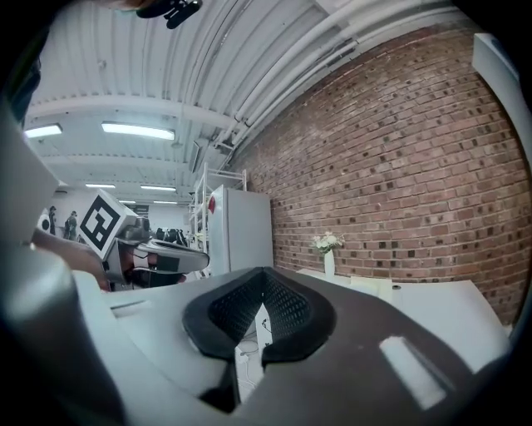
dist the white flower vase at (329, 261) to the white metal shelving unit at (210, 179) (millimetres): 1742
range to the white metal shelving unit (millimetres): 1701
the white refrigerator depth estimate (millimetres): 1081
